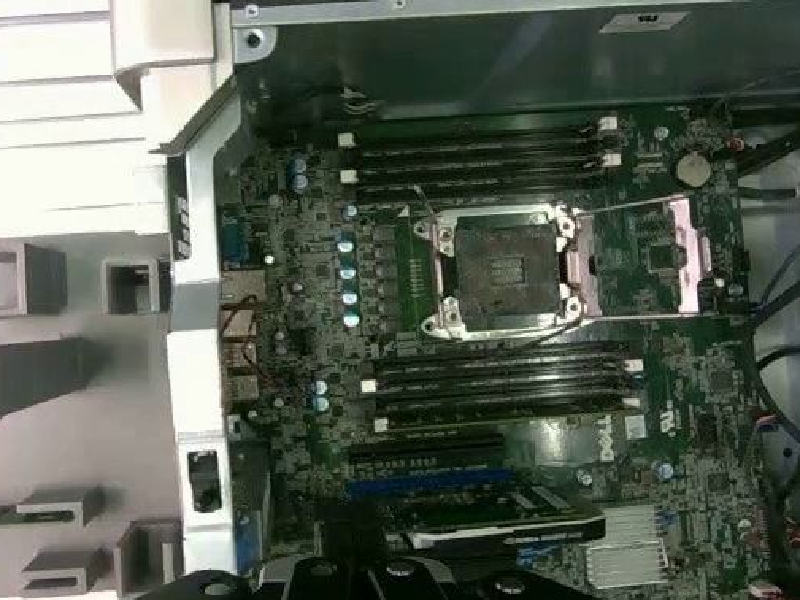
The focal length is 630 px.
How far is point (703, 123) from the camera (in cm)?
36.8
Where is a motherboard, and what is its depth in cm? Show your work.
Location: (483, 316)
Endpoints: (478, 118), (499, 554)
Size in pixels = sqrt((499 - 478)^2 + (554 - 118)^2) = 437 px
Actual size ≈ 23.4 cm
Distance from the camera = focal length * actual size / size in pixels = 630 * 23.4 / 437 = 33.7 cm
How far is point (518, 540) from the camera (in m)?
0.287
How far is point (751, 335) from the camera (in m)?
0.352
